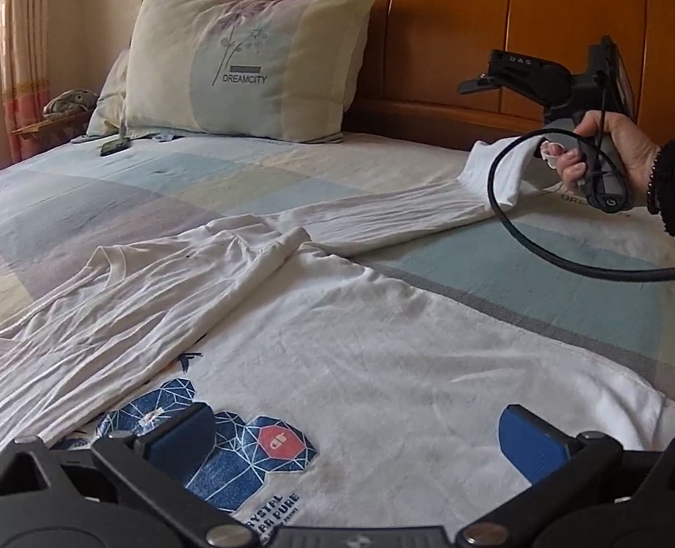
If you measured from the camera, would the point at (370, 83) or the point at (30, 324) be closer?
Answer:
The point at (30, 324)
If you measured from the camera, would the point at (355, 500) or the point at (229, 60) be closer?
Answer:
The point at (355, 500)
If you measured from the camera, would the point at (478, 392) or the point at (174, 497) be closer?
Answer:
The point at (174, 497)
